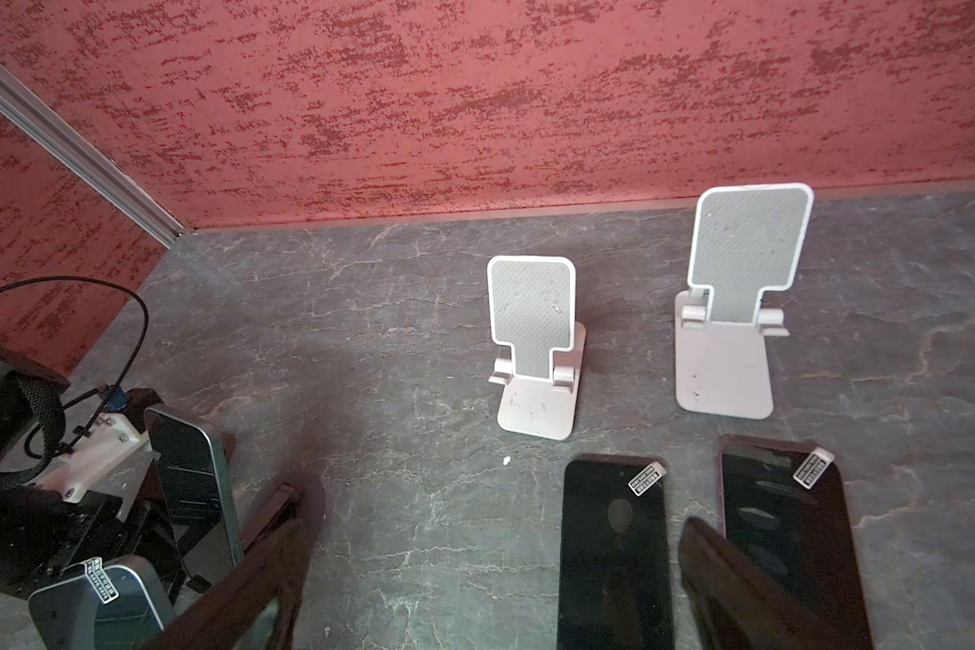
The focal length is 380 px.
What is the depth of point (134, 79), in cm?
47.1
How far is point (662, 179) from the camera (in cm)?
43.5
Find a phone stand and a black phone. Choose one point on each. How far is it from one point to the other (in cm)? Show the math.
Phone stand: at (749, 220), depth ≈ 25.6 cm
Black phone: at (783, 522), depth ≈ 24.8 cm
Difference across the image ≈ 18.8 cm
Depth difference = 25.6 - 24.8 = 0.8 cm
Straight-line distance = √(difference across the image² + depth difference²) = √(18.8² + 0.8²) = 18.8 cm
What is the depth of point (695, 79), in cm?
34.5
